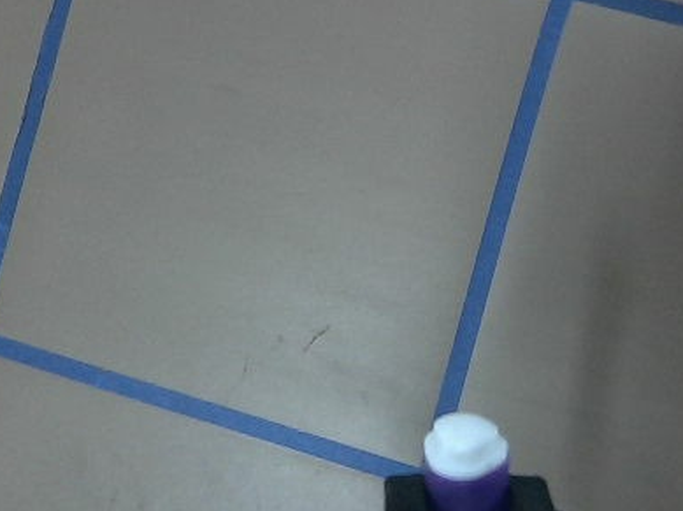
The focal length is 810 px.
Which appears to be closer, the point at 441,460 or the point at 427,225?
the point at 441,460

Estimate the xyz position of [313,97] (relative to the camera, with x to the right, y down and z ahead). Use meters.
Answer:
(-0.014, -0.077, 0.397)

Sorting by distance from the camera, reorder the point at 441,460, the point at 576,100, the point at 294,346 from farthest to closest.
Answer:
1. the point at 294,346
2. the point at 576,100
3. the point at 441,460

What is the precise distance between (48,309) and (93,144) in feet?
0.28

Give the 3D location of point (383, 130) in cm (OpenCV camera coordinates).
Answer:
(2.0, -6.0, 39.1)

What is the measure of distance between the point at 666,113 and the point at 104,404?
30.7 centimetres

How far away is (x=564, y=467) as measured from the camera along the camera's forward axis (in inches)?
14.87

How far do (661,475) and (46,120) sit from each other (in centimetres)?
34.6

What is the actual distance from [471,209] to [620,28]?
10.9 centimetres

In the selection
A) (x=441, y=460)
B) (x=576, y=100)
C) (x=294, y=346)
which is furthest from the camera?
(x=294, y=346)

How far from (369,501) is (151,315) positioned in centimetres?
14.1

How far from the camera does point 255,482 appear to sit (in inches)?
15.94

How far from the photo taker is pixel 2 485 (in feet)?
1.41

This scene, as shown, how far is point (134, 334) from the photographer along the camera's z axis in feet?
1.36

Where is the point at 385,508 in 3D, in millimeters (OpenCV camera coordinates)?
(8, 44, 142)

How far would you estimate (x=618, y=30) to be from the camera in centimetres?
37.0

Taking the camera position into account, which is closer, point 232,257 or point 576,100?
point 576,100

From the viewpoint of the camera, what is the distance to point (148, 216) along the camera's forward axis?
0.41 m

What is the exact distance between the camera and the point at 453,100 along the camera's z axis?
38.4 cm

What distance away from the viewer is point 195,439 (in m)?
0.41

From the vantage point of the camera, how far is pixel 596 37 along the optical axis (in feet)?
1.22

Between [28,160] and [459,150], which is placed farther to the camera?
[28,160]

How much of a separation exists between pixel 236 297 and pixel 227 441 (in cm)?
7.1
